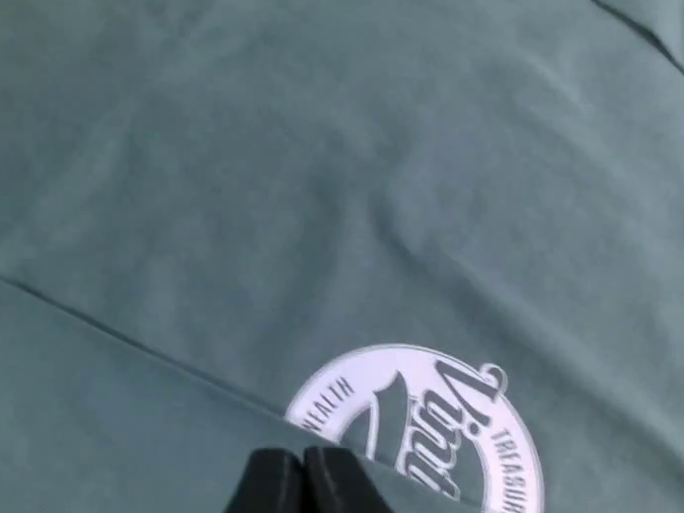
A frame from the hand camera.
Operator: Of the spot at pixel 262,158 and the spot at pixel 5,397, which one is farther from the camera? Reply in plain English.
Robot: The spot at pixel 262,158 is further.
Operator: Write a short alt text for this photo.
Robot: A black gripper reaches over grayish-green fabric printed with a white circular logo.
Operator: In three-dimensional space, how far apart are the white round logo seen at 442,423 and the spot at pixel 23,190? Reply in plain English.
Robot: About 156 mm, straight-line.
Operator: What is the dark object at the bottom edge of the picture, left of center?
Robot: The tips of a black gripper
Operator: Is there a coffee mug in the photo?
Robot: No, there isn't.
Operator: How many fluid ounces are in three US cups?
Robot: Three US cups equal 24 US fluid ounces.
